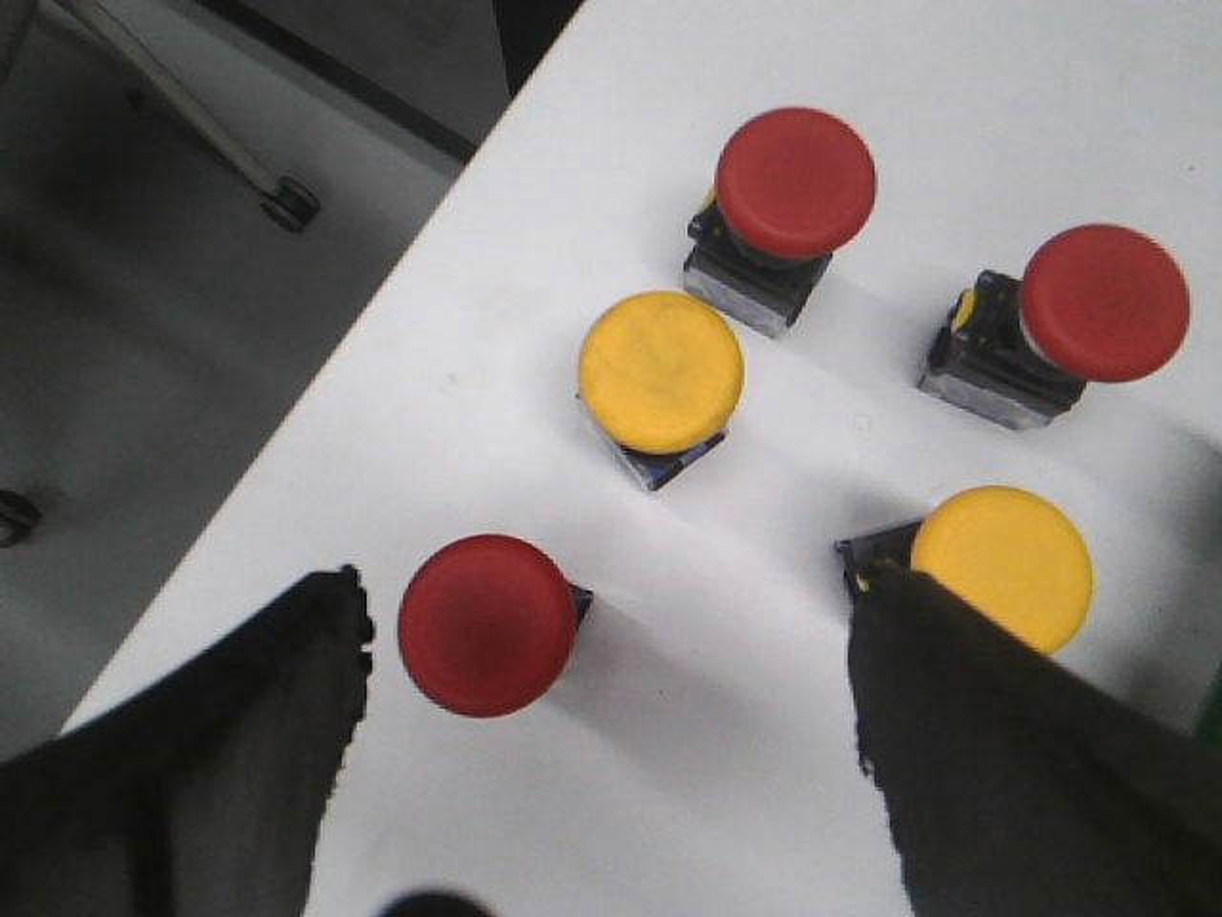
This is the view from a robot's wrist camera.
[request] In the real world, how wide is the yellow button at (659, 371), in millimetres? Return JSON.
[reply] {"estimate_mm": 37}
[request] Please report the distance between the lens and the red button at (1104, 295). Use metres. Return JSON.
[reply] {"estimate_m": 0.216}
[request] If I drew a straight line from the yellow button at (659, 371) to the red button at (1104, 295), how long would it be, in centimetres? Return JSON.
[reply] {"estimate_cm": 10.4}
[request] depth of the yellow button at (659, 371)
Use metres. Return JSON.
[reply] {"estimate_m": 0.211}
